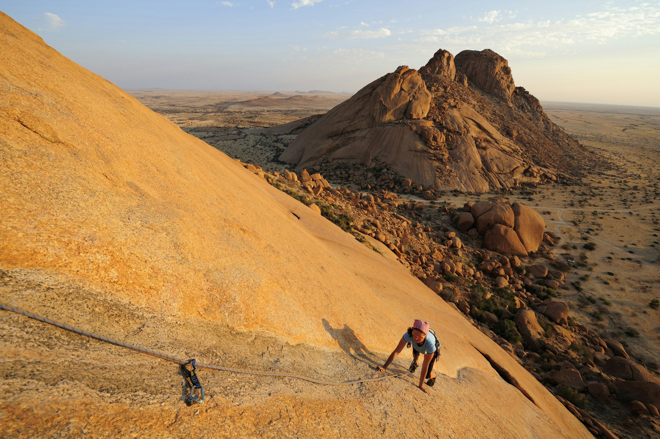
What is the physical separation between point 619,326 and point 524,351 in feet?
19.7

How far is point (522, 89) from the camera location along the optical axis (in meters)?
51.9

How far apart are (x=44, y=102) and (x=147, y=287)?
3366mm

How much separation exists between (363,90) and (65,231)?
3528 centimetres

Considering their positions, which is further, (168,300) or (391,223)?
(391,223)

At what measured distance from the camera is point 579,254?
752 inches

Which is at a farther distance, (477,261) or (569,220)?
(569,220)

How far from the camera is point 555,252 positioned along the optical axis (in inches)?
762

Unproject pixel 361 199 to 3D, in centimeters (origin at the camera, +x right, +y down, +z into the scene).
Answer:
(205, -130, 1991)

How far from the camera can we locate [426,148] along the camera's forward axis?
2945cm

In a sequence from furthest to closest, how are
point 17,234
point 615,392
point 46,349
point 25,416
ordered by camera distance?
point 615,392 > point 17,234 > point 46,349 > point 25,416

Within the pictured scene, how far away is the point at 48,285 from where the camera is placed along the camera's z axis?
119 inches

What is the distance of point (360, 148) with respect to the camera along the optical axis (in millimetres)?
31156

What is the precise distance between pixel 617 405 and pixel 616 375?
6.08 feet

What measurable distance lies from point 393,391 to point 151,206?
15.0 ft

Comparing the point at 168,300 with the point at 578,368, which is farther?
the point at 578,368

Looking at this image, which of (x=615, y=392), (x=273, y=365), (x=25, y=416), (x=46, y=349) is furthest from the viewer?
(x=615, y=392)

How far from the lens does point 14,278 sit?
2.87m

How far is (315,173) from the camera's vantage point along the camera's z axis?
2755 centimetres

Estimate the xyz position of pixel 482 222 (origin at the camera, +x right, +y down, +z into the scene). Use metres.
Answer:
(9.48, 0.19, 18.89)

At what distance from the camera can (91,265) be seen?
3373 mm

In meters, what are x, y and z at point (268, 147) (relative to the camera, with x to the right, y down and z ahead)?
(-8.25, -9.63, 40.84)

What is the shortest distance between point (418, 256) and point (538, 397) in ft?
25.4
